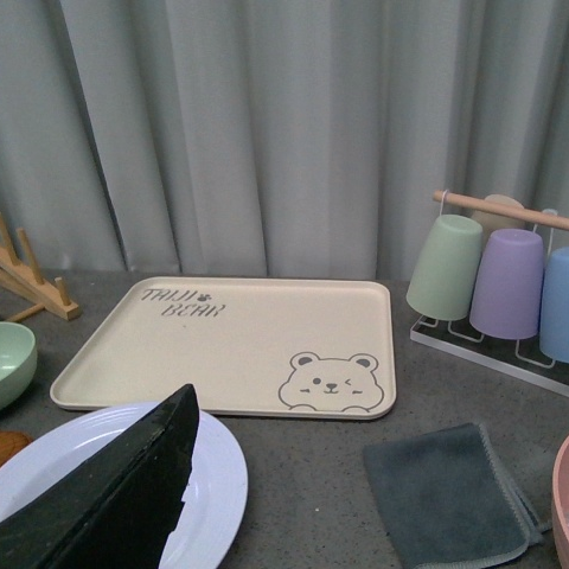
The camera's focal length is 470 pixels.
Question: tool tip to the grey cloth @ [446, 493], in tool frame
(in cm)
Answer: Right by 7.7 centimeters; down by 27.8 centimeters; forward by 18.2 centimeters.

